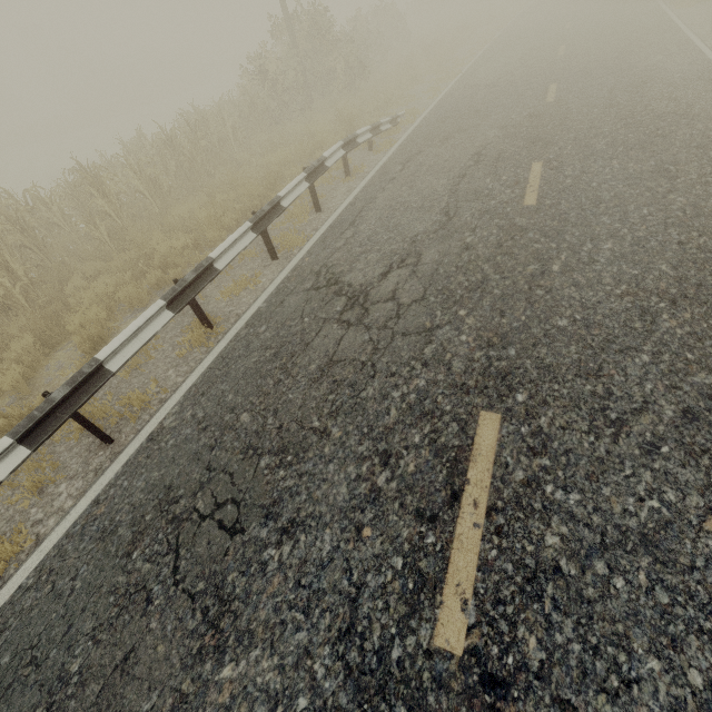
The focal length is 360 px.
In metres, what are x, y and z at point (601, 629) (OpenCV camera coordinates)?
(1.41, 1.57, 2.05)

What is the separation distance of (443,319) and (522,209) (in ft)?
9.19

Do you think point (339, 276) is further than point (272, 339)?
Yes

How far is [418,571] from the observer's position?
2.44 metres

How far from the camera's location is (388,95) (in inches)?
544

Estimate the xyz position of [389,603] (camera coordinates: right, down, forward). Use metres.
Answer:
(0.22, 1.63, 2.35)

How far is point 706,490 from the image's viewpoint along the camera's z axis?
2.43 m

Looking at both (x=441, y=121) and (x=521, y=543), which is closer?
(x=521, y=543)

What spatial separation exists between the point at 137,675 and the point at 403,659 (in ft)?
5.94

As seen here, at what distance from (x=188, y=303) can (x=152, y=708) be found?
4.03m

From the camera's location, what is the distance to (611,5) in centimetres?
1820

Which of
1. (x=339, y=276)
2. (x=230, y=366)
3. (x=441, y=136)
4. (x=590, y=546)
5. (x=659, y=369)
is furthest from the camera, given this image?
(x=441, y=136)

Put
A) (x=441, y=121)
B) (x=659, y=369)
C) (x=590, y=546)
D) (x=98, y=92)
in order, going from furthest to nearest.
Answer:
(x=98, y=92) → (x=441, y=121) → (x=659, y=369) → (x=590, y=546)

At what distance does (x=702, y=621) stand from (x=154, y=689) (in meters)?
3.34

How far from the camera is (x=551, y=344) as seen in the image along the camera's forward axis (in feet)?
11.7

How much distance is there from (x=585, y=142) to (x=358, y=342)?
21.1 feet

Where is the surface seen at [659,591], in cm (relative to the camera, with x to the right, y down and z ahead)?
(180, 140, 211)

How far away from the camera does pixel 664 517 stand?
2363 mm

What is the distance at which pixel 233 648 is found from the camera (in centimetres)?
238

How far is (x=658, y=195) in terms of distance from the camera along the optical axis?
16.7 ft

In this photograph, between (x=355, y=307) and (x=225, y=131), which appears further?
(x=225, y=131)

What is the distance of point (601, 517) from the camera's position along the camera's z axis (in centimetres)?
244
